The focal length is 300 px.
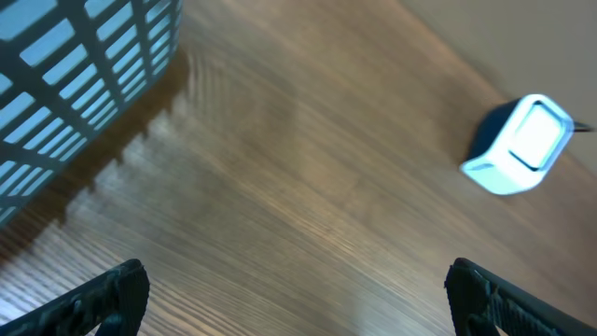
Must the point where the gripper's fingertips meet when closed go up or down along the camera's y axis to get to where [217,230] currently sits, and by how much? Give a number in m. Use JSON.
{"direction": "down", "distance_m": 0.033}

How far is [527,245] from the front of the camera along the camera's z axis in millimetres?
475

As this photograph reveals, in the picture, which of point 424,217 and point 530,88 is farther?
point 530,88

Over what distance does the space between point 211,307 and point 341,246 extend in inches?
6.42

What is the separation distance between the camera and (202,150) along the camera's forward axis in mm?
339

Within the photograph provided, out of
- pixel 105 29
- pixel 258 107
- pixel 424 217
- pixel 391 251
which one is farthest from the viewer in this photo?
pixel 424 217

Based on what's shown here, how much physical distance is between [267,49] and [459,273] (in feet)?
1.186

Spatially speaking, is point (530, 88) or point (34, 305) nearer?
point (34, 305)

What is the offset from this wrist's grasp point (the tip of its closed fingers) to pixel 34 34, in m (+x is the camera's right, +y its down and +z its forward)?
(-0.114, -0.093, 0.036)

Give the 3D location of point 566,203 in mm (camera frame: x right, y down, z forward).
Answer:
(467, 62, 523)

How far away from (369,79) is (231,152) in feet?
0.735

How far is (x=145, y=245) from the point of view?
0.305 meters

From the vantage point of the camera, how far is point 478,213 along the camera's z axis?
45.3cm

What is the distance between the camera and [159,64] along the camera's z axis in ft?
0.926

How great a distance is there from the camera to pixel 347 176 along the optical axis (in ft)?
1.288

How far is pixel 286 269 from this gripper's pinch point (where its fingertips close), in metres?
0.264

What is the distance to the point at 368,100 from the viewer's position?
42.4cm

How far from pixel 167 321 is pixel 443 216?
373mm

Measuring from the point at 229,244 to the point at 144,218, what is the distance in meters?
0.091

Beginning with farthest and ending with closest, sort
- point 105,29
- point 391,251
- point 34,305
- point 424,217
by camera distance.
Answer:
point 424,217 > point 391,251 > point 34,305 > point 105,29

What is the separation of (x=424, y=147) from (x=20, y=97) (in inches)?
17.15

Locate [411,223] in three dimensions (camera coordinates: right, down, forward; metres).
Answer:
(0.153, 0.075, 0.412)

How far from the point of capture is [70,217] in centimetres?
28.8

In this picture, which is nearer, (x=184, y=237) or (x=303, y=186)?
(x=184, y=237)

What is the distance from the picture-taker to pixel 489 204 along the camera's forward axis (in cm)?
46.4

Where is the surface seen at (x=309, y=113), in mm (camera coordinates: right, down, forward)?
(13, -71, 391)

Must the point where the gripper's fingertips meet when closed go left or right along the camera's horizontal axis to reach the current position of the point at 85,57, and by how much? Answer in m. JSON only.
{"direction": "left", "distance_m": 0.121}
